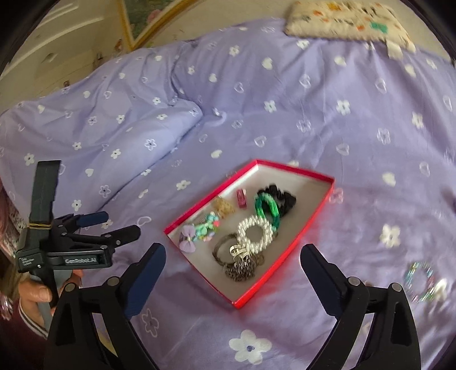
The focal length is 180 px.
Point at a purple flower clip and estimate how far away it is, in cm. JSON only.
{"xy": [187, 236], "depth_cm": 29.7}
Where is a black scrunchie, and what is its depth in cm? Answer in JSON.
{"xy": [284, 197], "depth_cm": 31.3}
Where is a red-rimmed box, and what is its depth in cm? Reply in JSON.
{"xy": [311, 188], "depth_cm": 32.9}
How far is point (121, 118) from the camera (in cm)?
62.3
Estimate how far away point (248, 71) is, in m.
0.487
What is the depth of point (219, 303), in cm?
20.2
